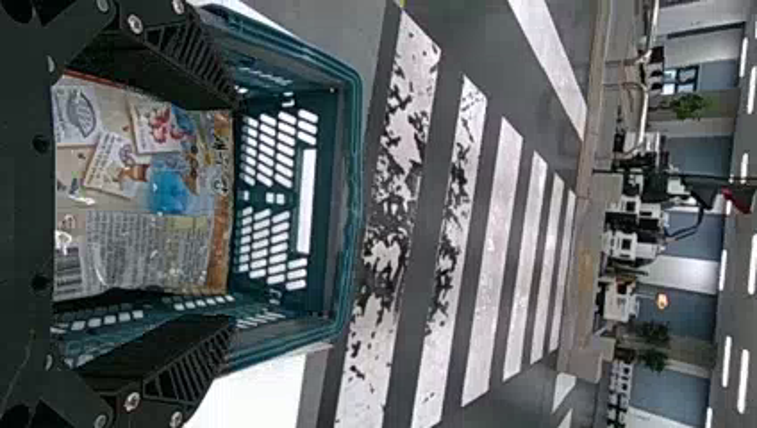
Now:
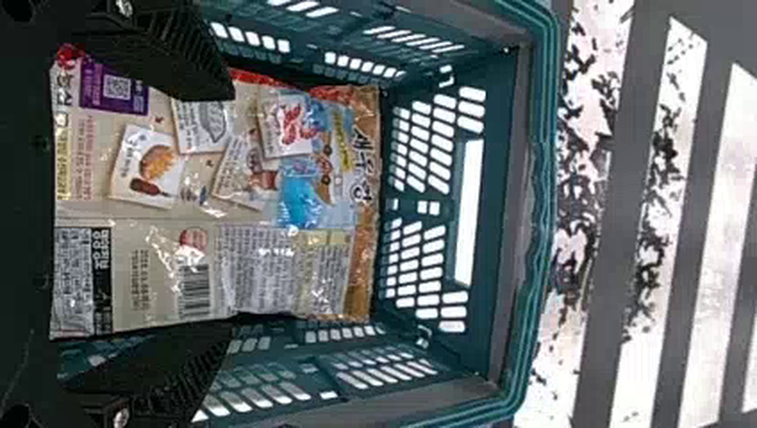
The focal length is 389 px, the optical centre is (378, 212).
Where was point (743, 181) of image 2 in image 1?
[507, 205]
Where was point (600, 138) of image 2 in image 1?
[413, 165]
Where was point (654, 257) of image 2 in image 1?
[449, 264]
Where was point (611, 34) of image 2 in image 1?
[423, 80]
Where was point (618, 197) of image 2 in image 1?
[424, 214]
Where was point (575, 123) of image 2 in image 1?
[394, 151]
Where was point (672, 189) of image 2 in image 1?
[463, 209]
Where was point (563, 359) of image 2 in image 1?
[379, 354]
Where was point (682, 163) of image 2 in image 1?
[470, 188]
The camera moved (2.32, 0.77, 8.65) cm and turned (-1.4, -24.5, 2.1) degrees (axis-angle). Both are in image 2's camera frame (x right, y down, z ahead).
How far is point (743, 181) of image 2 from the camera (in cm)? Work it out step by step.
Match in image 1: (507, 205)
Lens distortion: small
Without the rotation = (507, 205) rotated by (1.4, 24.5, -2.1) degrees = (738, 182)
Parallax in x = 738 − 743 = -5 px, too small to triangulate
Estimated depth ≈ 245.4 cm
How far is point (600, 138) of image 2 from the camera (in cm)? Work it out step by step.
Match in image 1: (413, 165)
Lens distortion: small
Without the rotation = (413, 165) rotated by (1.4, 24.5, -2.1) degrees = (597, 143)
Parallax in y = 143 − 138 = 5 px, too small to triangulate
Estimated depth ≈ 170.1 cm
